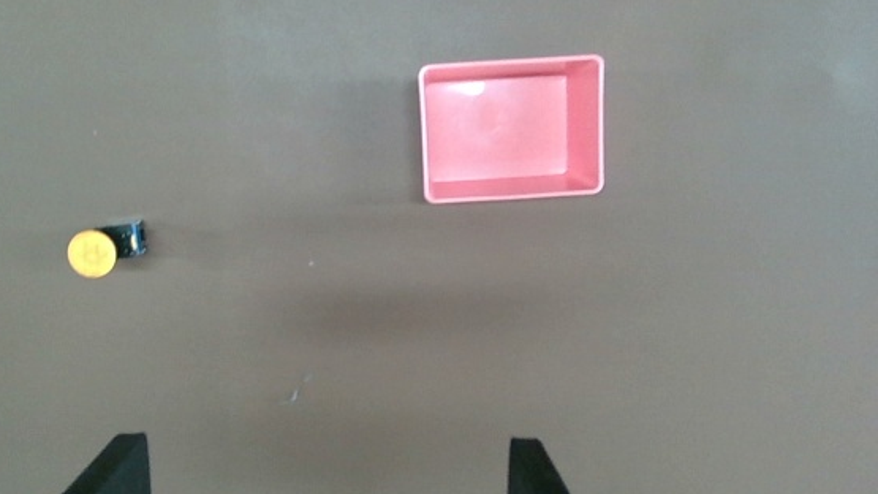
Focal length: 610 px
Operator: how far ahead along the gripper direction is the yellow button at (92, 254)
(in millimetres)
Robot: 338
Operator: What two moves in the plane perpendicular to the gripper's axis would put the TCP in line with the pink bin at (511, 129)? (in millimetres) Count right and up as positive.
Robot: [+138, +105]
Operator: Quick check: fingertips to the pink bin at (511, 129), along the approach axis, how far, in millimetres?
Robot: 404
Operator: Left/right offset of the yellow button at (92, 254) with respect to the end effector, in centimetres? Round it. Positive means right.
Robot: -22
